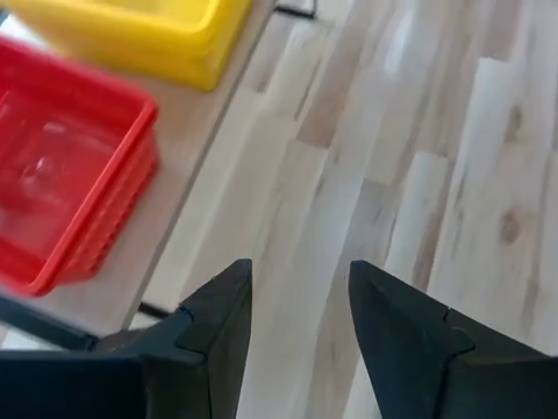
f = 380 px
**Question:** what sideways move puts the gripper in line with the red basket at column 29, row 150?
**Answer:** 7.0 inches left.

**Question:** what sideways move puts the gripper in line with the yellow basket at column 163, row 38?
**Answer:** 3.0 inches left.

**Question:** Along the gripper frame's vertical axis, how far is the red basket at column 29, row 150 from where the gripper points?
**Answer:** 0.3 inches up.

**Question:** If the gripper moves 10 inches in the direction it points, is it still short of the red basket at column 29, row 150, or not?
**Answer:** No.

**Question:** What up/down adjustment of the end effector, in its own frame, centers it on the yellow basket at column 163, row 38?
**Answer:** 3.0 inches up.

**Question:** Approach-axis distance from fingertips to the yellow basket at column 163, row 38, please.
**Answer:** 6.0 inches.

